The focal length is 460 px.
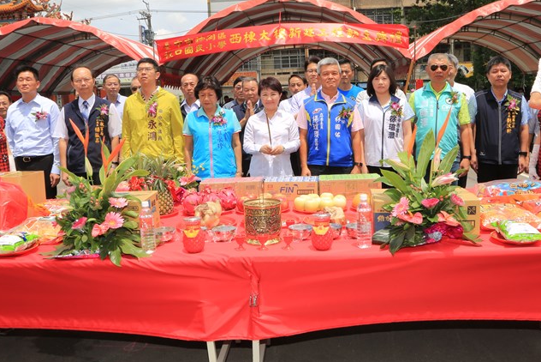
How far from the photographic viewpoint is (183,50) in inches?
212

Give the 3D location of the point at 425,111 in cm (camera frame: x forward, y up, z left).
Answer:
(353, 55, -122)

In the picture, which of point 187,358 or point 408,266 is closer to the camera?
point 408,266

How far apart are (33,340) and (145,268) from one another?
1.29m

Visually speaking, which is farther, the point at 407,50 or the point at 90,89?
the point at 407,50

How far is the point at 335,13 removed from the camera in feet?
20.8

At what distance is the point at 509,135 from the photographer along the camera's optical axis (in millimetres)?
3603

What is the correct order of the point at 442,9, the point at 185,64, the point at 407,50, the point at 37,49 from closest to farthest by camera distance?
the point at 407,50 < the point at 37,49 < the point at 185,64 < the point at 442,9

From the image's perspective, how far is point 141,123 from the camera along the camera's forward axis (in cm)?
375

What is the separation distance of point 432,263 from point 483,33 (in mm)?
7106

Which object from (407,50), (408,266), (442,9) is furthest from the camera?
(442,9)

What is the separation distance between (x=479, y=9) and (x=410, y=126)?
3.00 metres

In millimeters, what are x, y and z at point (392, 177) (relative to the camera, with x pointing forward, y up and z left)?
(2056, 18, -553)

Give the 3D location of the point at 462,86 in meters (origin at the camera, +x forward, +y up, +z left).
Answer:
(4.13, 0.87, -1.78)

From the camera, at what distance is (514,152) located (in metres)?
3.63

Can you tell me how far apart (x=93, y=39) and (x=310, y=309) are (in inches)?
240

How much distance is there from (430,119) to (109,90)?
3796 mm

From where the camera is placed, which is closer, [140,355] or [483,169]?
[140,355]

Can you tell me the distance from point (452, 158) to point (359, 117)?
1.54 metres

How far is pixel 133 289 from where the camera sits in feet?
6.82

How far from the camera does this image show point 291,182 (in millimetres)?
2773

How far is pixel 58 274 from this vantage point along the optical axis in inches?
82.3

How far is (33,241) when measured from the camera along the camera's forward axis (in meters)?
2.21
